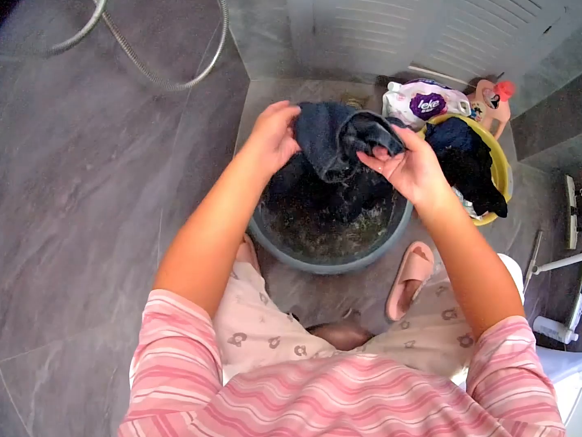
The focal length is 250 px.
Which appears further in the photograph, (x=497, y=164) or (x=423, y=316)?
(x=497, y=164)

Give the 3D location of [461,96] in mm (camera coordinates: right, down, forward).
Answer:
(492, -384, 565)

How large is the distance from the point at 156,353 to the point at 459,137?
889mm

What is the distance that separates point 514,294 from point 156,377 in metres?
0.434

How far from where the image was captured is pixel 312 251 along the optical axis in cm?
68.6

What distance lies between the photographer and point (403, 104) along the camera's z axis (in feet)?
2.306

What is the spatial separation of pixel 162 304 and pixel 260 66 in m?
0.922

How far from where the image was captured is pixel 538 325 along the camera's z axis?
2.000 ft

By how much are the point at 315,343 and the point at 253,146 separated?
38.5 cm

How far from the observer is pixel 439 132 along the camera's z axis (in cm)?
64.4

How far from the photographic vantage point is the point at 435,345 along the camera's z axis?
341 mm

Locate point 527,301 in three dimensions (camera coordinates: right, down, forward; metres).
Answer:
(1.004, 0.339, 0.674)

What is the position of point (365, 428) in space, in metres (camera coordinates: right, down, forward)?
(0.078, 0.243, 0.207)

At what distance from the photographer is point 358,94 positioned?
32.16 inches

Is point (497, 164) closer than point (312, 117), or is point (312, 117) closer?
point (312, 117)

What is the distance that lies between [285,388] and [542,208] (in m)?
1.165

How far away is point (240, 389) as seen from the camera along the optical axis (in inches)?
9.07

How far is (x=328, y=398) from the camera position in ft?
0.853

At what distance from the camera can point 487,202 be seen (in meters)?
0.618

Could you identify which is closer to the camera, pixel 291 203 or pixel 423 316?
pixel 423 316

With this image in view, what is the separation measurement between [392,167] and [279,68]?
74.0 centimetres
